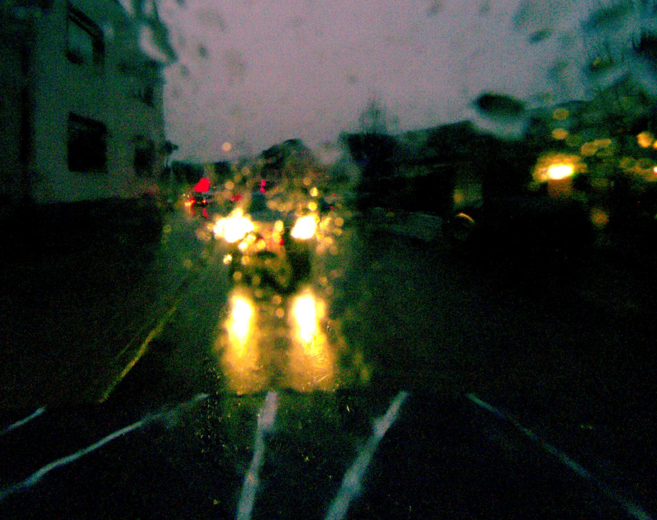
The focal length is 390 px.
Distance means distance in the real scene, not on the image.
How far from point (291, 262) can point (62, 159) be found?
600 centimetres

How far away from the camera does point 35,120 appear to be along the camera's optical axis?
281 inches

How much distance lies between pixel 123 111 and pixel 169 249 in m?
4.78

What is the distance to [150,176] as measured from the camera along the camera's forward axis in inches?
555

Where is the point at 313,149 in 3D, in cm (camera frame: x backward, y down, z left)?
(-7223, -2086, 301)

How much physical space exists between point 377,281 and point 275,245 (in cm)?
223

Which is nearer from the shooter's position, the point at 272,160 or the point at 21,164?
the point at 21,164

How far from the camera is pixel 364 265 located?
31.0 ft

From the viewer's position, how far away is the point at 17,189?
7353mm

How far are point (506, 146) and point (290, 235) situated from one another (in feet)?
130

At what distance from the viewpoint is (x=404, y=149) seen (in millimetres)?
56930

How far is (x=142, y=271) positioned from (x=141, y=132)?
278 inches

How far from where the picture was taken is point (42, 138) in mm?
7457

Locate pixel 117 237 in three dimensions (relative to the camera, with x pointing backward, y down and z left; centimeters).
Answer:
(-1115, -63, 651)

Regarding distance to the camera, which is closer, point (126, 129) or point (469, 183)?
point (126, 129)

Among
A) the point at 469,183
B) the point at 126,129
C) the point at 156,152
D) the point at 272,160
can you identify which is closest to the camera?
the point at 126,129

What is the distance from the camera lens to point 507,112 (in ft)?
165

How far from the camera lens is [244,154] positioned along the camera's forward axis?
44.9m

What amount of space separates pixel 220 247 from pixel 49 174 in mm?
5493

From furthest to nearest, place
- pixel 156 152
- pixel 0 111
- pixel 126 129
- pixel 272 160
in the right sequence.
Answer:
pixel 272 160
pixel 156 152
pixel 126 129
pixel 0 111

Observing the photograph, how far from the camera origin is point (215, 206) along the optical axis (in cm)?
5651

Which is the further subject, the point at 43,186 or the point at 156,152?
the point at 156,152

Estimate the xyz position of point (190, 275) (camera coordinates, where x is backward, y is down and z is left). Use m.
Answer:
(-7.99, 0.35, 2.93)
